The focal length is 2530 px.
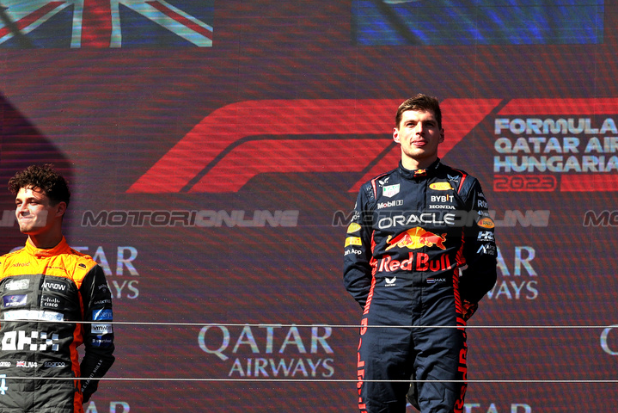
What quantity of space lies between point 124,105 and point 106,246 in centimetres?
64

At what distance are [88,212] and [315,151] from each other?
1.00 metres

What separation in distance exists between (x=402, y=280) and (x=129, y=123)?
3.37 meters

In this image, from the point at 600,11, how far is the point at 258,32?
4.84 feet

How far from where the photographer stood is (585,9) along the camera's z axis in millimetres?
10571

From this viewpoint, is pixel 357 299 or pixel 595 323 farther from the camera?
pixel 595 323

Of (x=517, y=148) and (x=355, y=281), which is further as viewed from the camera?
(x=517, y=148)

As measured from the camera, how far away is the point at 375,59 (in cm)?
1072

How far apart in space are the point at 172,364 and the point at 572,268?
5.53 ft

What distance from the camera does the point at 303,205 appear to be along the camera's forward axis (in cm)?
1057

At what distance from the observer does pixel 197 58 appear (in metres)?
10.9

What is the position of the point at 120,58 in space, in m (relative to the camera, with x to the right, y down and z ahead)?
(-0.81, -0.64, 10.93)

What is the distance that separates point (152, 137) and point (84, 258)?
2600mm

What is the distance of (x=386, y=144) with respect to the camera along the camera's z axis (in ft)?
34.7

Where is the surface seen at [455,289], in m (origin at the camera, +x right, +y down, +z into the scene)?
(0.44, 0.25, 7.67)

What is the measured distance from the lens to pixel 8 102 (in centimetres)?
1096

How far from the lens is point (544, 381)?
29.3ft

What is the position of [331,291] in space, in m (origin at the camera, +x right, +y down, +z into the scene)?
(0.09, 0.35, 10.42)

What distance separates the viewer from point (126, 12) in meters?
11.0

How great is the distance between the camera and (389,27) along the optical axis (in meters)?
10.7
